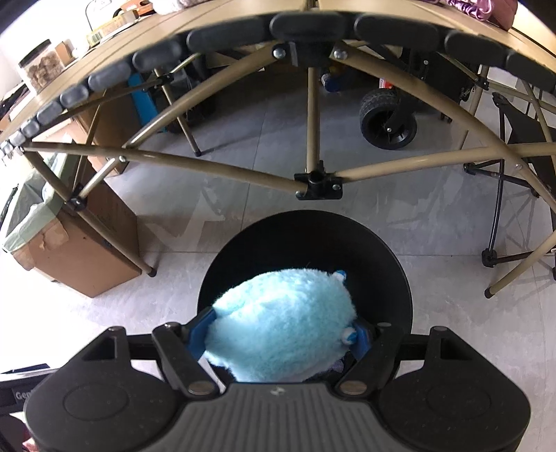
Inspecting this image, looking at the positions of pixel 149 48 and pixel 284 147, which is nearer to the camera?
pixel 149 48

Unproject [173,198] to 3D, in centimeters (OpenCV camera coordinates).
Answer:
(-31.2, -15.6, 71.1)

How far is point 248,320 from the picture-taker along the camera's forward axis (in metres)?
0.102

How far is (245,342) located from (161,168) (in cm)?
85.5

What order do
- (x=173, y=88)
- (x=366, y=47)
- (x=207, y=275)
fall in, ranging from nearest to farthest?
(x=207, y=275), (x=366, y=47), (x=173, y=88)

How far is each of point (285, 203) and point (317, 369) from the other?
565 mm

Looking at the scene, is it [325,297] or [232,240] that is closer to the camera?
[325,297]

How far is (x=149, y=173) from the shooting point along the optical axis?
0.791 metres

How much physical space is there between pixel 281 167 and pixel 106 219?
0.484 m

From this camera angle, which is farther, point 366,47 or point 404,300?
point 366,47

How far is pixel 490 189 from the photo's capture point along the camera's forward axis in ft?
1.877

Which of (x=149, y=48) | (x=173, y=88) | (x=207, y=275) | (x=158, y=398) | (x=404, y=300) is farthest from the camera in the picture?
(x=173, y=88)

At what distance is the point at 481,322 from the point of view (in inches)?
16.82

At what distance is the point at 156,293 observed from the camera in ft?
1.890

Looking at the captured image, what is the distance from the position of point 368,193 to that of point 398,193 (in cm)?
8.1

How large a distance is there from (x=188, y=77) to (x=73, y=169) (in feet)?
1.288

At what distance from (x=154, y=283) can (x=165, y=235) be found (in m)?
0.137

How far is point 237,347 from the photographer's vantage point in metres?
0.098

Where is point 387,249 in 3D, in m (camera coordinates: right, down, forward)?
(0.111, -0.001, 0.249)

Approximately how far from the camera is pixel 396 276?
0.811ft

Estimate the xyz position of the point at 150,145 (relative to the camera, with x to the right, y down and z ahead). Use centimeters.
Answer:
(-51.4, -41.9, 87.6)

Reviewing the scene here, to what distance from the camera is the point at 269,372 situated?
9.4 cm

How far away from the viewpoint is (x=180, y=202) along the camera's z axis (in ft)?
2.295
